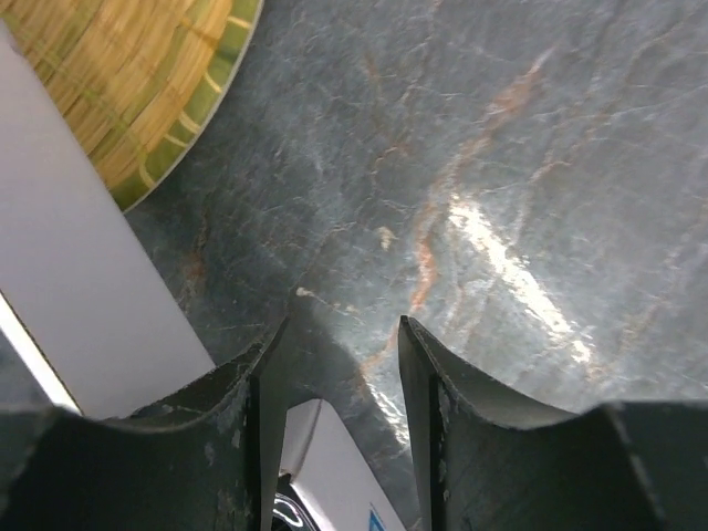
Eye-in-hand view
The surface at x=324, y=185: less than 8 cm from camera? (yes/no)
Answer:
no
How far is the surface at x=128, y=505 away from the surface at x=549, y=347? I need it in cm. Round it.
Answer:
Around 19 cm, point to point.
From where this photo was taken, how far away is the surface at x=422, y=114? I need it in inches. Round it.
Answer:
Roughly 7 in.
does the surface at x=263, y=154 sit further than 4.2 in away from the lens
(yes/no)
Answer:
yes
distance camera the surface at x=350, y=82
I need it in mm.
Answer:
The camera is 185 mm from the surface at x=350, y=82.
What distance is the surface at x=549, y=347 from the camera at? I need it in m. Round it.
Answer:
That's 0.20 m.
